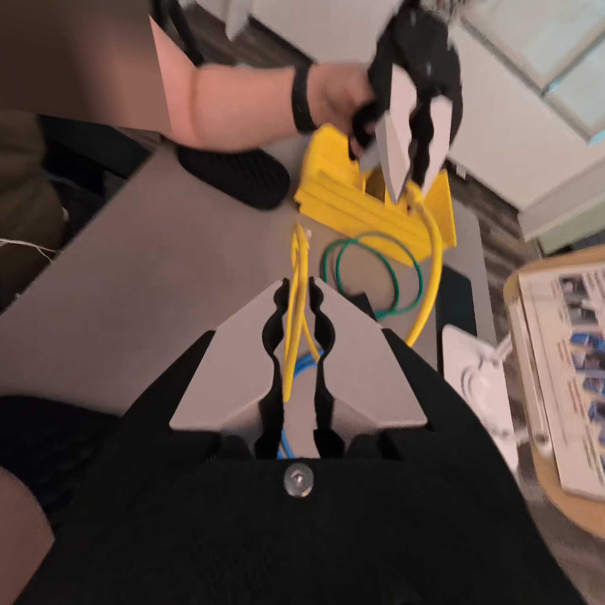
the yellow bin located at <343, 209> to point <398, 21> straight line: 10 in.
point <502, 81> depth from viewpoint: 83 in.
viewer distance to the yellow bin located at <343, 209>: 17 in.
depth reading for point <377, 238>: 19 in.
